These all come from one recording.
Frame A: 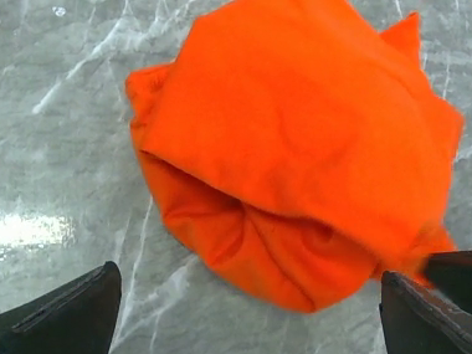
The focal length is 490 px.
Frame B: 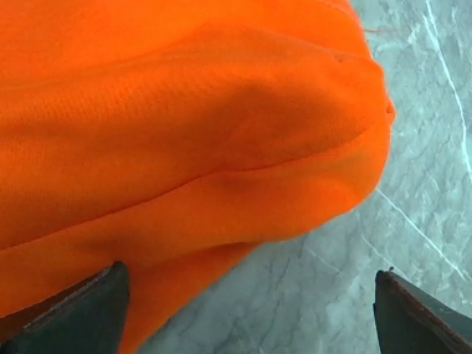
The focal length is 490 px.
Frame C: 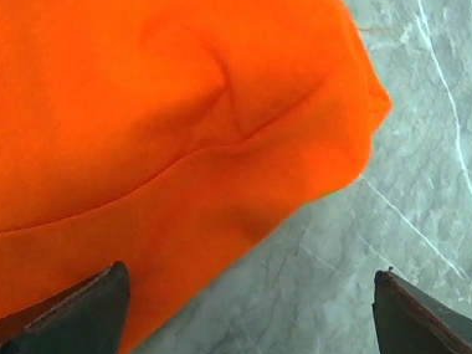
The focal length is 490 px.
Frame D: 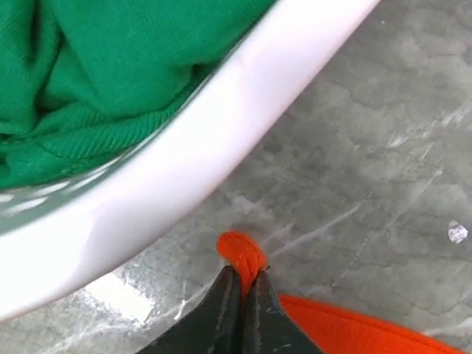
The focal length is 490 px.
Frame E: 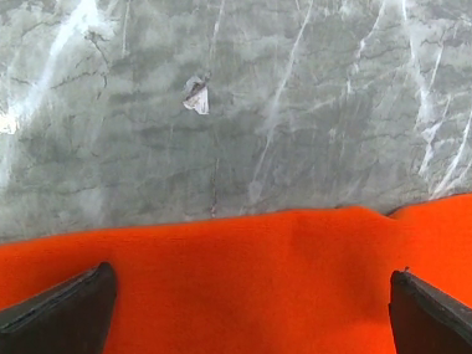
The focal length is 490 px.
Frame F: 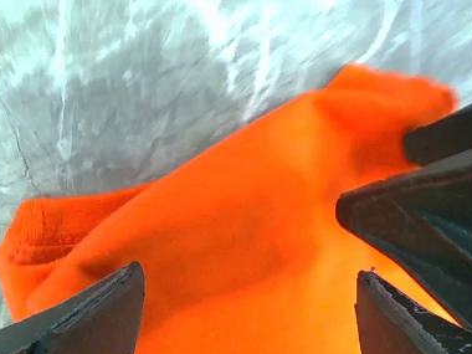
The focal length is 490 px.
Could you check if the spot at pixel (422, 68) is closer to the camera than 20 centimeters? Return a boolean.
false
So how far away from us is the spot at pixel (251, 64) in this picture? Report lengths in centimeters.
22.1
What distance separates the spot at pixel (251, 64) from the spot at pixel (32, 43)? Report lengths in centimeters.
8.9
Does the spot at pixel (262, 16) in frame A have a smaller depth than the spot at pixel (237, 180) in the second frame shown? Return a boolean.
false
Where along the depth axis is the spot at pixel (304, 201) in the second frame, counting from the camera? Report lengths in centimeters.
16.5
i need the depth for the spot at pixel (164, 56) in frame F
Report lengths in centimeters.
20.2
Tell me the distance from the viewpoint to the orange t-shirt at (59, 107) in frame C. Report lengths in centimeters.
15.0
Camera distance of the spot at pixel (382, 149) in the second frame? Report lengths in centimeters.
17.1
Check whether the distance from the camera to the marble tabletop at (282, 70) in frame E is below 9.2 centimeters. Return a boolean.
false
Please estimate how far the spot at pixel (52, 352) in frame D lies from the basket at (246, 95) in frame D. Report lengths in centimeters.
12.6
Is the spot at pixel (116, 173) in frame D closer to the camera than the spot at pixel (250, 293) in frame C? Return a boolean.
true
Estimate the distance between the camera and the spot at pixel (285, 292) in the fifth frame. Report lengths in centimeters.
16.8
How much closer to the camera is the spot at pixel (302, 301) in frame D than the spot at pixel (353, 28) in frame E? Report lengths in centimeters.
2.9
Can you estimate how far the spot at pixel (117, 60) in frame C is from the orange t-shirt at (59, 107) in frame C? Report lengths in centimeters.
2.4
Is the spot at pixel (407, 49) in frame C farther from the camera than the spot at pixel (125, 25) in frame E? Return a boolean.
true
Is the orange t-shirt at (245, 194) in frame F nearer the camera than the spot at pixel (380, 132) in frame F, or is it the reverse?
orange t-shirt at (245, 194) in frame F
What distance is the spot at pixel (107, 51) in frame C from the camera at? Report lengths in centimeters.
15.9
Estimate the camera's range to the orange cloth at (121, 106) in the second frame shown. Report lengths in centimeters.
13.8
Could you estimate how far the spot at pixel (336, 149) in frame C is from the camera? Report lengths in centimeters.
17.5
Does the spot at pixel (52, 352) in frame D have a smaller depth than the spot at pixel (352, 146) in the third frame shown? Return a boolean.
true
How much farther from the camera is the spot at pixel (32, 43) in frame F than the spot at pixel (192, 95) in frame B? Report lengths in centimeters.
4.1
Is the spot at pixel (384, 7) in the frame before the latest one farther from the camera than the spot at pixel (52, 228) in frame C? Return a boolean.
true
